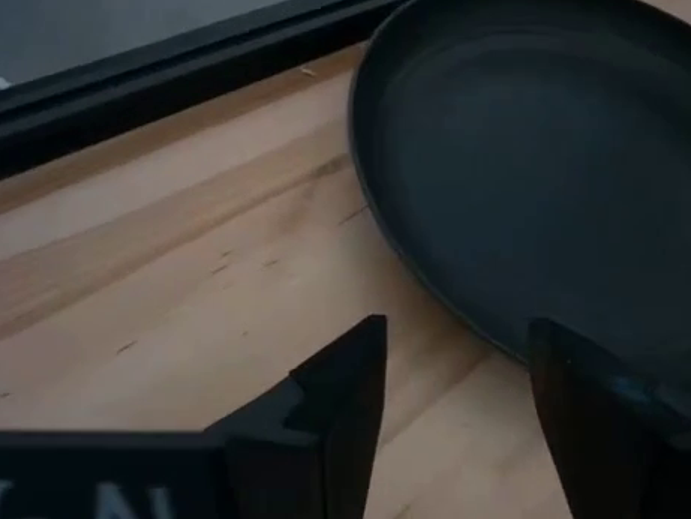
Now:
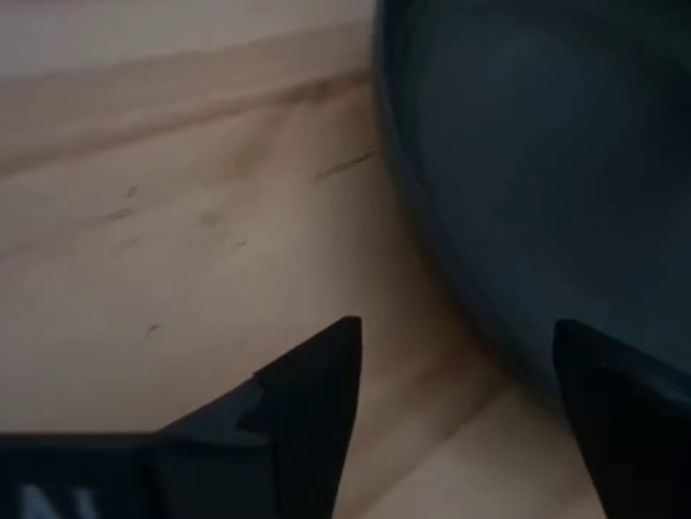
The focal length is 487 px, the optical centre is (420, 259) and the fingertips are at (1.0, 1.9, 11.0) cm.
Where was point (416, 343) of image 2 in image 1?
[418, 324]
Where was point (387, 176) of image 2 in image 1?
[374, 221]
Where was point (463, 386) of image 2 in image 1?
[458, 352]
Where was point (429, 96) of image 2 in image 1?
[407, 154]
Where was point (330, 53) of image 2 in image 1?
[335, 140]
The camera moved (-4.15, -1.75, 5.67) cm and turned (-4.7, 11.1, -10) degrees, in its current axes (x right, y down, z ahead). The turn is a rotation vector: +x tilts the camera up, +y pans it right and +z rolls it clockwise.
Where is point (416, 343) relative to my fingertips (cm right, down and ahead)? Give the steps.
Match in image 1: (418, 324)
Lens distortion: small
With the camera's turn undone = (418, 324) rotated by (4.7, -11.1, 10) degrees = (315, 275)
Parallax in x = 315 - 416 = -101 px
Pixels from centre = 315 - 420 = -105 px
Depth = (focal length × move right - pixels from centre × move ahead) / parallax = (487 × (-4.15) - (-105) × 5.67) / (-101) = (-2021.05 - (-595.35)) / (-101) = -1425.7 / (-101) = 14.1 cm
Right of the camera = (x - centre x) × depth / focal length = (416 - 420) × 14.1 / 487 = -0.1 cm
Down from the camera = (y - centre y) × depth / focal length = (343 - 259) × 14.1 / 487 = 2.4 cm
From the fingertips = (right, down, depth) - fingertips = (-0.1, 2.4, 14.1) - (1.0, 1.9, 11.0) = (-1.1, 0.5, 3.1) cm
Between the fingers? no
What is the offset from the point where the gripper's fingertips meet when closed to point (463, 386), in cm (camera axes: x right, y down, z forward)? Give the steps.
Match in image 1: (458, 352)
Lens distortion: small
With the camera's turn undone = (458, 352) rotated by (4.7, -11.1, 10) degrees = (351, 309)
Parallax in x = 351 - 463 = -112 px
Pixels from centre = 351 - 420 = -69 px
Depth = (focal length × move right - pixels from centre × move ahead) / parallax = (487 × (-4.15) - (-69) × 5.67) / (-112) = (-2021.05 - (-391.23)) / (-112) = -1629.82 / (-112) = 14.6 cm
Right of the camera = (x - centre x) × depth / focal length = (463 - 420) × 14.6 / 487 = 1.3 cm
Down from the camera = (y - centre y) × depth / focal length = (386 - 259) × 14.6 / 487 = 3.8 cm
From the fingertips = (right, down, depth) - fingertips = (1.3, 3.8, 14.6) - (1.0, 1.9, 11.0) = (0.3, 1.9, 3.6) cm
Between the fingers? no
